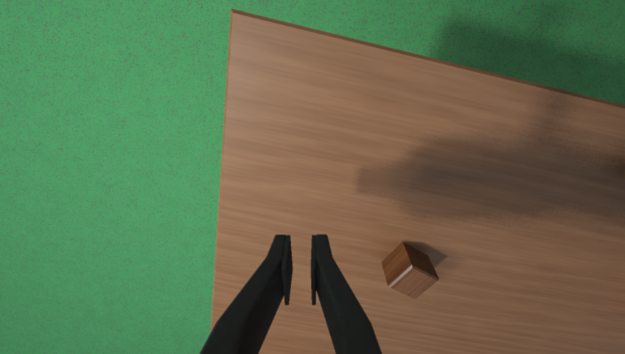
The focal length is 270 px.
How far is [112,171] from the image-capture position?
111.6cm

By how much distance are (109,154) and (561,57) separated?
164.3 cm

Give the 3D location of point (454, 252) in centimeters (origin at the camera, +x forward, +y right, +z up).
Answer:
(25.2, 13.0, -6.9)

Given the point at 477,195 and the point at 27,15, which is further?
the point at 27,15

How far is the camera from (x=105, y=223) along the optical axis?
1245 millimetres

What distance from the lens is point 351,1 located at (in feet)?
2.71

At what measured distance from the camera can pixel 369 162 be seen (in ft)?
0.69

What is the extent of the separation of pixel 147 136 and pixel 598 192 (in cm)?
119.7

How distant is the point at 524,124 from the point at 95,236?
162.3 cm

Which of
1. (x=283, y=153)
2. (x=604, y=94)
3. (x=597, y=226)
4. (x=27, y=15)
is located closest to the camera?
(x=283, y=153)

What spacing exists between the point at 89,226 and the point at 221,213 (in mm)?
1398

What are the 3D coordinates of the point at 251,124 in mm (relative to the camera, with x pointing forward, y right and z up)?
(198, -44, 38)

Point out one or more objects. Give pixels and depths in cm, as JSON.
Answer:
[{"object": "cube", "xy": [409, 271], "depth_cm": 22.2}]

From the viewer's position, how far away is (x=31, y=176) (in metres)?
1.14

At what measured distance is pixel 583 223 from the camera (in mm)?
234

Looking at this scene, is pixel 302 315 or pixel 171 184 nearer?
pixel 302 315

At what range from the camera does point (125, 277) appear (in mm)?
1409

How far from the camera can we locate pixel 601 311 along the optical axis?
286 millimetres
